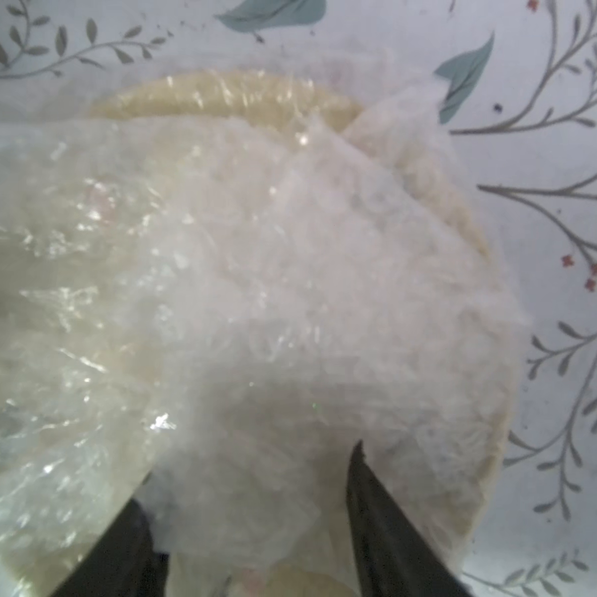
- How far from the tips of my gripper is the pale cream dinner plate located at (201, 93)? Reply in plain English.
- The pale cream dinner plate located at (201, 93) sits 10.5 cm from the gripper's fingertips.
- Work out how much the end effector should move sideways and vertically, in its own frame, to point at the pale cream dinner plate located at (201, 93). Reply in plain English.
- To line the gripper up with the pale cream dinner plate located at (201, 93) in its own frame, it should move 1.8 cm to the left and 9.3 cm up.
